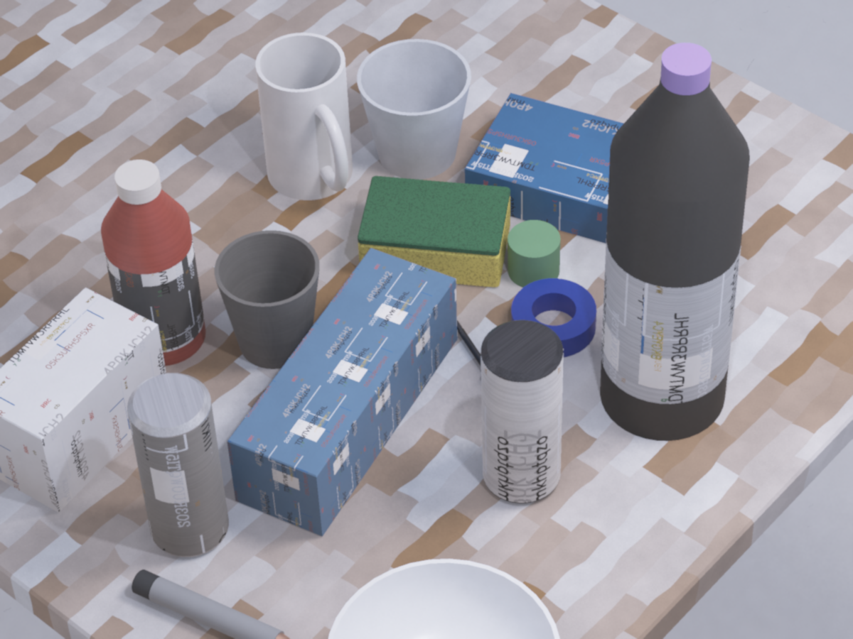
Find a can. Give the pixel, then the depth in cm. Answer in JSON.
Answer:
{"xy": [522, 410], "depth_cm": 149.5}

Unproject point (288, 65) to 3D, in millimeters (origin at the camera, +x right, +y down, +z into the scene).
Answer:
(-105, -192, 1755)

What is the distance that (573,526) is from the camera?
1558 millimetres

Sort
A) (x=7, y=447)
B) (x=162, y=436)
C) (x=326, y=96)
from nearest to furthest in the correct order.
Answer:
1. (x=162, y=436)
2. (x=7, y=447)
3. (x=326, y=96)

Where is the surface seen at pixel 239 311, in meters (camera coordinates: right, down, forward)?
(-0.130, -0.006, 1.609)

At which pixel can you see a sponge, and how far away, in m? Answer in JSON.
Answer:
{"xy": [439, 226], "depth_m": 1.695}

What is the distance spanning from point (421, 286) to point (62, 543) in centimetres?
30.4

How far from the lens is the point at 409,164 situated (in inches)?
69.75

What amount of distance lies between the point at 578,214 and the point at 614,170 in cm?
26.9

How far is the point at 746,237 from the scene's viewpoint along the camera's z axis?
1.736m

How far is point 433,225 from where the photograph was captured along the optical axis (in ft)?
5.566

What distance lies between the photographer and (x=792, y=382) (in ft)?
5.375

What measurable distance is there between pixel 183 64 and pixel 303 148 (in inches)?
7.87

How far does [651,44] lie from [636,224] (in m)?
0.457

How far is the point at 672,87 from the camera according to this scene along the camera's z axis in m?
1.406

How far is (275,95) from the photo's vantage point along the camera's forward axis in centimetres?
170.3

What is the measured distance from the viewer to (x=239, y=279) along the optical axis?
1.656 metres

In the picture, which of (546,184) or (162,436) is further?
(546,184)

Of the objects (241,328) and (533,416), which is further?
(241,328)
